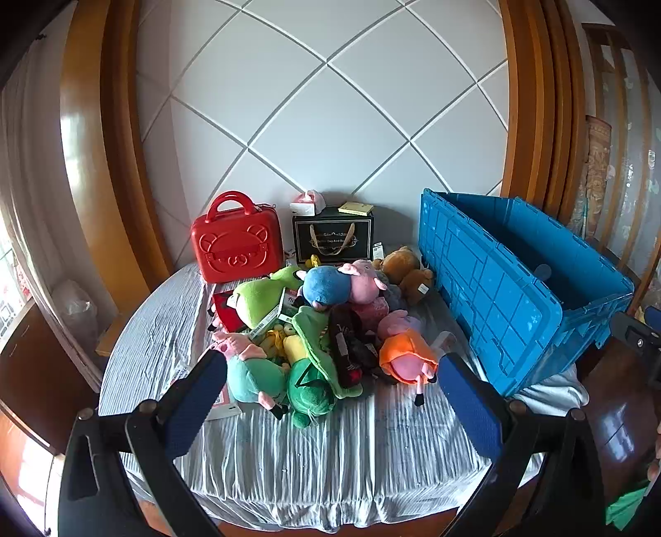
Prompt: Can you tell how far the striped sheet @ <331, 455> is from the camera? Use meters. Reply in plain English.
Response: I'd estimate 0.393m.

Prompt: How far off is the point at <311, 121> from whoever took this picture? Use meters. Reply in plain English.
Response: Estimated at 0.725m.

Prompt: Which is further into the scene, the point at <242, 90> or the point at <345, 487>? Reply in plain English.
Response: The point at <242, 90> sits farther back.

